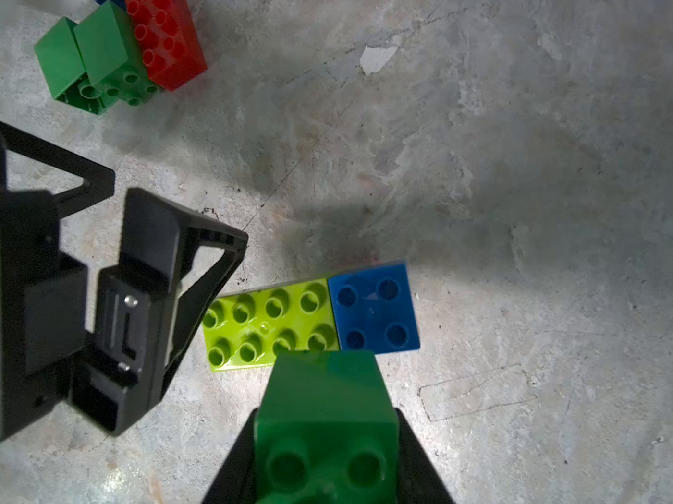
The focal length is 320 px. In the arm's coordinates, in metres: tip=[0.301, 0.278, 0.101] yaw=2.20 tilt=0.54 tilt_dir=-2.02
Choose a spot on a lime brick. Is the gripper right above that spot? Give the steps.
Lime brick: pixel (268, 324)
Going straight down, the gripper lands at: (321, 426)
Gap right in the picture ≈ -0.036 m
Gap up in the picture ≈ 0.016 m
Picture right, in the arm's axes = (cos(yaw), sin(yaw)) = (cos(2.20), sin(2.20)) = (-0.589, 0.808)
Picture up, in the arm's axes = (-sin(yaw), cos(yaw)) = (-0.808, -0.589)
Move = gap right * picture right + gap up * picture up = -0.036 * (-0.589, 0.808) + 0.016 * (-0.808, -0.589) = (0.008, -0.039) m
Target = tip + move = (0.301, 0.278) + (0.008, -0.039) = (0.309, 0.239) m
Length of the move = sqrt(0.008^2 + (-0.039)^2) = 0.040 m
Lined up (within 0.02 m)? 0.040 >= 0.02, so no
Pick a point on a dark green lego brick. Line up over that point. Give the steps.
Dark green lego brick: pixel (323, 406)
Going straight down, the gripper lands at: (321, 426)
Gap right in the picture ≈ 0.006 m
Gap up in the picture ≈ 0.014 m
Picture right, in the arm's axes = (cos(yaw), sin(yaw)) = (cos(2.20), sin(2.20)) = (-0.589, 0.808)
Picture up, in the arm's axes = (-sin(yaw), cos(yaw)) = (-0.808, -0.589)
Move = gap right * picture right + gap up * picture up = 0.006 * (-0.589, 0.808) + 0.014 * (-0.808, -0.589) = (-0.015, -0.003) m
Target = tip + move = (0.301, 0.278) + (-0.015, -0.003) = (0.286, 0.275) m
Length of the move = sqrt((-0.015)^2 + (-0.003)^2) = 0.015 m
Already lined up (within 0.02 m)? 0.015 < 0.02, so yes
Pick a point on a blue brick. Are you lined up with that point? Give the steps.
Blue brick: pixel (373, 308)
Going straight down, the gripper lands at: (321, 426)
Gap right in the picture ≈ 0.010 m
Gap up in the picture ≈ 0.026 m
Picture right, in the arm's axes = (cos(yaw), sin(yaw)) = (cos(2.20), sin(2.20)) = (-0.589, 0.808)
Picture up, in the arm's axes = (-sin(yaw), cos(yaw)) = (-0.808, -0.589)
Move = gap right * picture right + gap up * picture up = 0.010 * (-0.589, 0.808) + 0.026 * (-0.808, -0.589) = (-0.027, -0.007) m
Target = tip + move = (0.301, 0.278) + (-0.027, -0.007) = (0.274, 0.271) m
Length of the move = sqrt((-0.027)^2 + (-0.007)^2) = 0.028 m
Lined up (within 0.02 m)? 0.028 >= 0.02, so no
